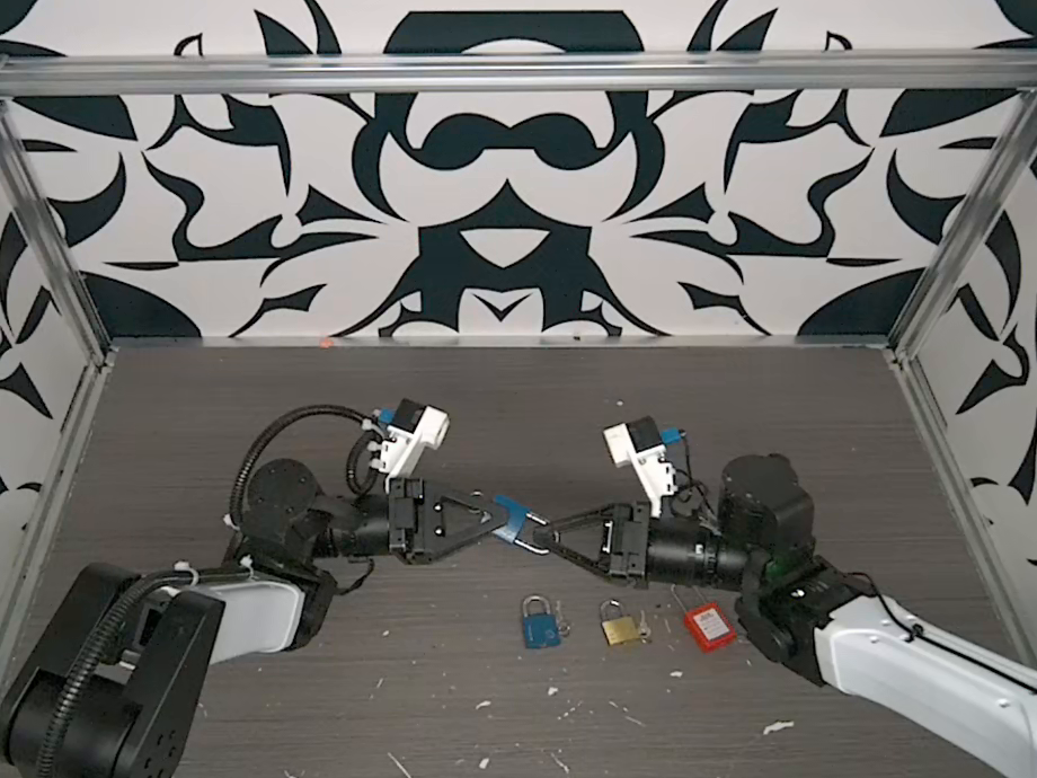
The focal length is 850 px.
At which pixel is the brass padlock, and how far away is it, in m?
(618, 627), 0.964 m
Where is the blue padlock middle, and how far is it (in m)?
(542, 629), 0.950 m
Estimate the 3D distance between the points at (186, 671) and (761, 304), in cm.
100.9
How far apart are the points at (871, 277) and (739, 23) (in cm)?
45.2
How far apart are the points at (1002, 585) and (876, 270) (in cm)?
44.8
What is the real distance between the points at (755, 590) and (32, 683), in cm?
50.8
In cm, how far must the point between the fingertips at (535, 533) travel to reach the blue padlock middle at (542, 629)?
22.6
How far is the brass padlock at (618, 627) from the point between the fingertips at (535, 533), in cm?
26.0
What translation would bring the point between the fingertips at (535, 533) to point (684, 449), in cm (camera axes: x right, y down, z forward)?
13.0, -7.6, -1.2
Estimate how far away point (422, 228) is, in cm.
114.6
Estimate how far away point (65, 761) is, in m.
0.47
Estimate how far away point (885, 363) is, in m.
1.25
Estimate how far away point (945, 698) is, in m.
0.53
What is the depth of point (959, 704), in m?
0.52
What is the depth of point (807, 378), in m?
1.25
